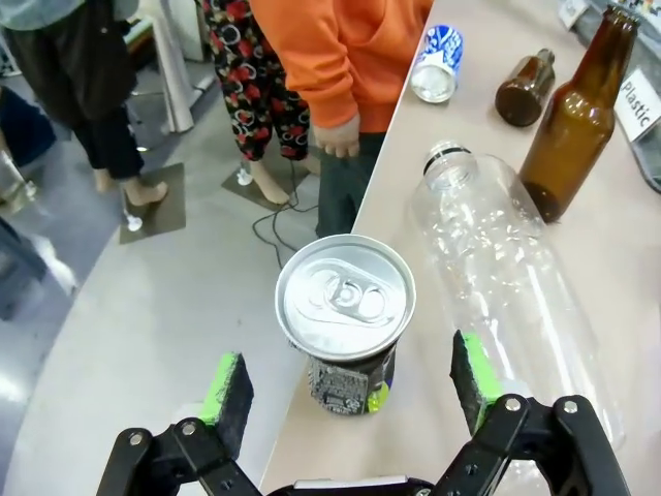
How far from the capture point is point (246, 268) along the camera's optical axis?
50.50 inches

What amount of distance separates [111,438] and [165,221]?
2.800ft

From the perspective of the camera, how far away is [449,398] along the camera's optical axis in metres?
0.214

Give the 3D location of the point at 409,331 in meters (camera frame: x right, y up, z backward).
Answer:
(0.051, -0.050, -0.240)

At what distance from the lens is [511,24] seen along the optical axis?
1.761 ft

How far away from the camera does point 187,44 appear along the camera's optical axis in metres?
1.906

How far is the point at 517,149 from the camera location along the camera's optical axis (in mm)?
340

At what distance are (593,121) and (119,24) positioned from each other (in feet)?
3.757

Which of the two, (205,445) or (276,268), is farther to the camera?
(276,268)

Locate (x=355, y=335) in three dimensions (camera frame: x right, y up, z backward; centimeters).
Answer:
(0.8, -2.8, -12.8)

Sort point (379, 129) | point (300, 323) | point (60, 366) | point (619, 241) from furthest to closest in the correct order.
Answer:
point (60, 366) > point (379, 129) > point (619, 241) > point (300, 323)

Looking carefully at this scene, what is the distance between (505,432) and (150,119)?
212.9 cm

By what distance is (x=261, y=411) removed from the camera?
1.014m

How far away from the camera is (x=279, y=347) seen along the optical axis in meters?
1.122

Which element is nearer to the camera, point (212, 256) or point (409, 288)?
point (409, 288)

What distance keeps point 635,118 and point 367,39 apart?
1.403 ft

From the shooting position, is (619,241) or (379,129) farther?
(379,129)

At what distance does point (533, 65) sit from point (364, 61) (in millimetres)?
304

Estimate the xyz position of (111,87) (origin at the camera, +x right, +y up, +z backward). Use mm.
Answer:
(-652, 494, -892)

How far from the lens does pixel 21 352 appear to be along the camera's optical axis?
1075 mm

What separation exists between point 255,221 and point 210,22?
76.1 cm

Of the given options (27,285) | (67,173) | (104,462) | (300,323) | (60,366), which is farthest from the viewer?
(67,173)

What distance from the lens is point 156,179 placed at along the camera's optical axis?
5.023 ft
